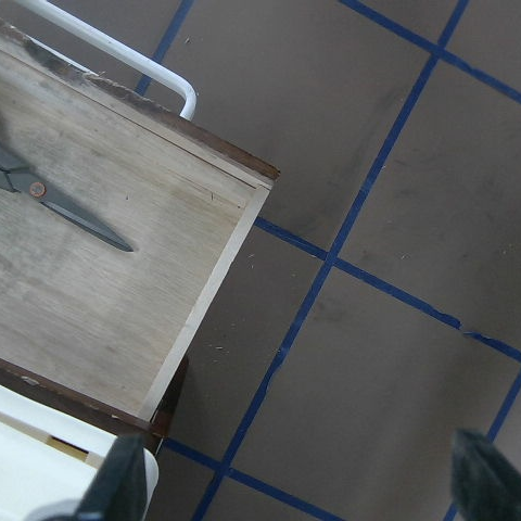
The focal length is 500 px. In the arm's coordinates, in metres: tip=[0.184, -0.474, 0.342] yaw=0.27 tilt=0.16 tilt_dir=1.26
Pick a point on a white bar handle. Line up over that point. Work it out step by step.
White bar handle: pixel (181, 87)
Spot straight below the gripper: (242, 331)
Error right in the image ≈ -0.045 m
Error up in the image ≈ 0.190 m
Image right, in the arm's axes = (cos(yaw), sin(yaw)) = (cos(0.27), sin(0.27)) = (0.964, 0.267)
Image up, in the arm's axes = (-sin(yaw), cos(yaw)) = (-0.267, 0.964)
Move = error right · image right + error up · image up = -0.045 · (0.964, 0.267) + 0.190 · (-0.267, 0.964) = (-0.094, 0.171) m
Target = tip + move = (0.184, -0.474) + (-0.094, 0.171) = (0.090, -0.303) m
Length of the move = √((-0.094)² + 0.171²) = 0.195 m
Already lined up (within 0.02 m)? 0.195 ≥ 0.02, so no
